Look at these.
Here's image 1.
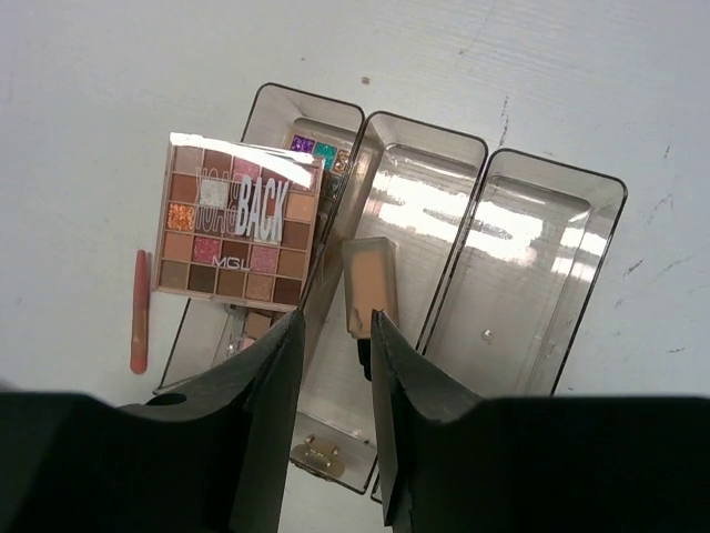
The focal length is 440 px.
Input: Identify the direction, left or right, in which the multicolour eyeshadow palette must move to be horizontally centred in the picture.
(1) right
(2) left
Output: 1
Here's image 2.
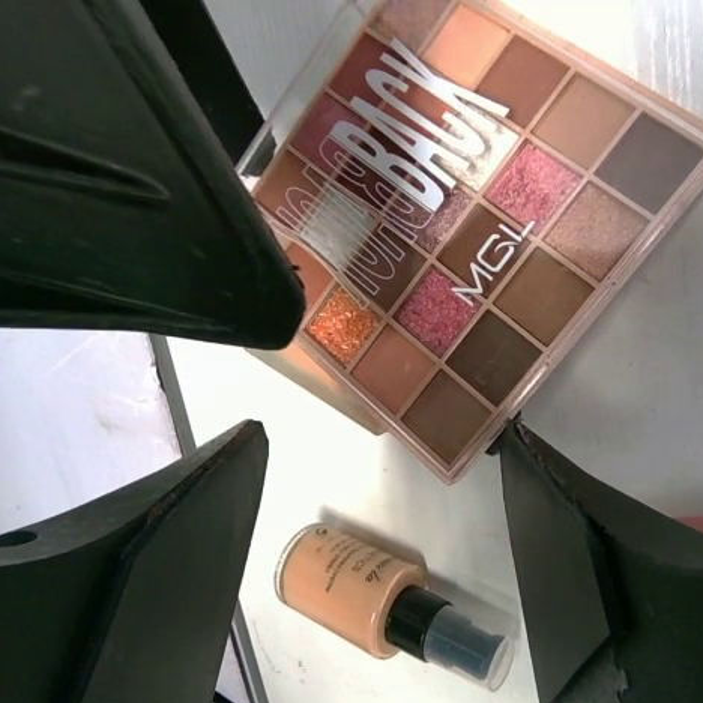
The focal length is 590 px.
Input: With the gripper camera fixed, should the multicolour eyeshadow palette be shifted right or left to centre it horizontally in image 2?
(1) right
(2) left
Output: 2
